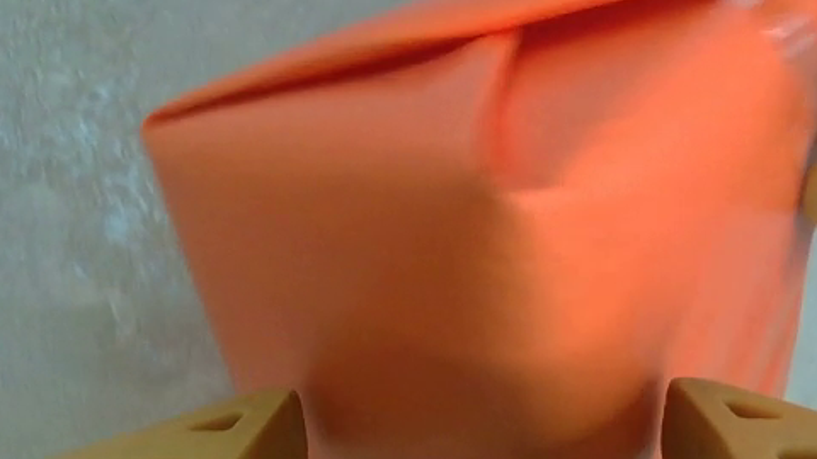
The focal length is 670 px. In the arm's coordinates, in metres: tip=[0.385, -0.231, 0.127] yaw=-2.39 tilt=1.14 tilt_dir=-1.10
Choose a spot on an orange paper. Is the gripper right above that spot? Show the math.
Orange paper: at (497, 208)
Spot straight below the gripper: (478, 411)
Offset right in the image: about -0.021 m (measured parallel to the ground, though from here the point appears right of the landing spot)
Offset up in the image: about 0.008 m
Image right, in the arm's axes = (cos(yaw), sin(yaw)) = (cos(-2.39), sin(-2.39)) = (-0.731, -0.683)
Image up, in the arm's axes = (-sin(yaw), cos(yaw)) = (0.683, -0.731)
Move = offset right * image right + offset up * image up = -0.021 * (-0.731, -0.683) + 0.008 * (0.683, -0.731) = (0.021, 0.008) m
Goal = tip + move = (0.385, -0.231) + (0.021, 0.008) = (0.406, -0.223) m
Distance to move = sqrt(0.021^2 + 0.008^2) = 0.022 m
Lined up (within 0.02 m)? 0.022 >= 0.02, so no
